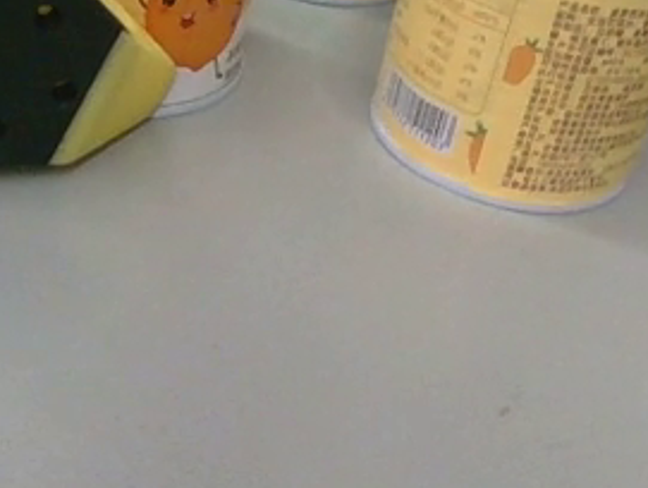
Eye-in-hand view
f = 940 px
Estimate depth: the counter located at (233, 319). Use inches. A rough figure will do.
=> 7 inches.
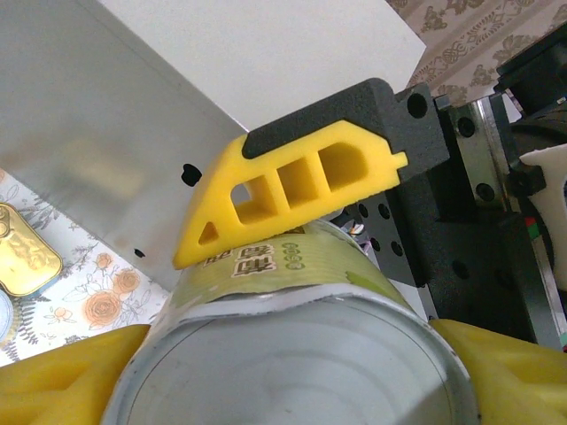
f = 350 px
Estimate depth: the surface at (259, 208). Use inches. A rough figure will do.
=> 4 inches.
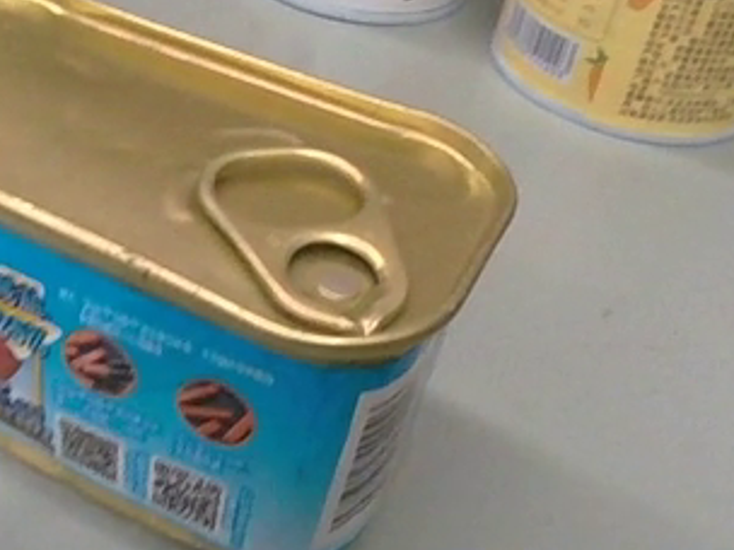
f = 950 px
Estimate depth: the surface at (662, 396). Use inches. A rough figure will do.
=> 7 inches.
